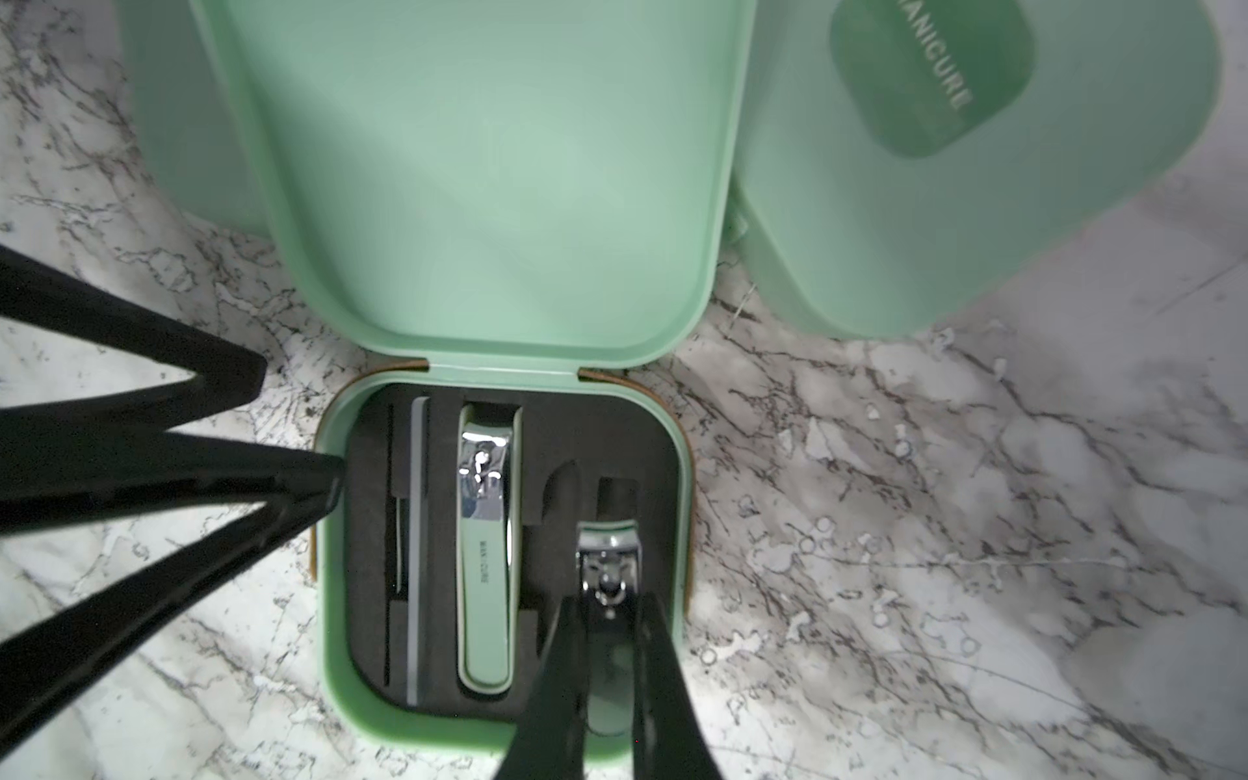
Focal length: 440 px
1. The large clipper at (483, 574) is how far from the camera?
~129 mm
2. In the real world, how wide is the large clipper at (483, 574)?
~18 mm
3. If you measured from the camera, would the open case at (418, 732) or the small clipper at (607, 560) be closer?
the small clipper
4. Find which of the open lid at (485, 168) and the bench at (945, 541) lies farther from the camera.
the bench
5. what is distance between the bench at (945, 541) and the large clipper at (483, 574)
~144 mm
